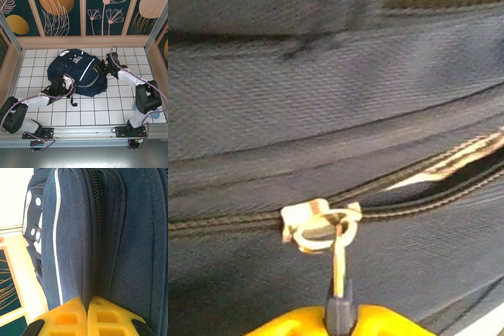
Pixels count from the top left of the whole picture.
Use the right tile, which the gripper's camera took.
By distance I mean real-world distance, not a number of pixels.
| dist pixel column 222, row 57 to pixel column 314, row 316 | 0.045 metres. |
| pixel column 222, row 57 depth estimate | 0.073 metres. |
| 3D dist pixel column 168, row 153 to pixel column 314, row 221 | 0.029 metres. |
| pixel column 314, row 316 range from camera | 0.087 metres. |
| pixel column 199, row 199 z-depth | 0.084 metres. |
